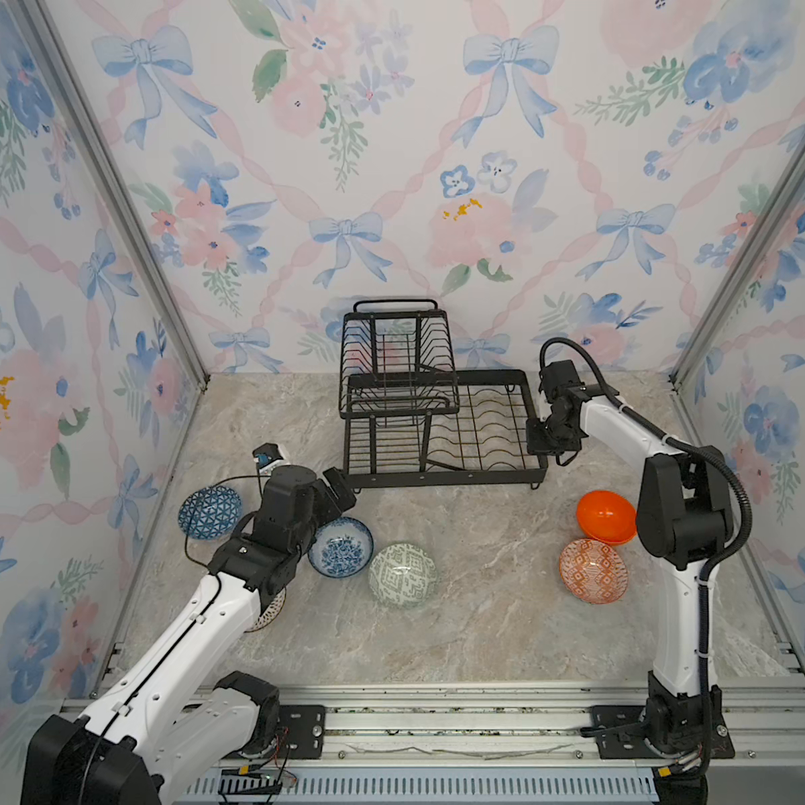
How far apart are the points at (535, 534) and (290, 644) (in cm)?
48.9
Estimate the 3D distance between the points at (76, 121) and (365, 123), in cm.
45.1
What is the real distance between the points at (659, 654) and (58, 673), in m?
0.88
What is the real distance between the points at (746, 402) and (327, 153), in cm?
94.2
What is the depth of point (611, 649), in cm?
83.7
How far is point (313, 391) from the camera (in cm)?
120.5
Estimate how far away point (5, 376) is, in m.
0.65
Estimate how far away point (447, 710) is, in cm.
78.7
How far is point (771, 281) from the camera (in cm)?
95.4
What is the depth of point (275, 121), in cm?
82.6
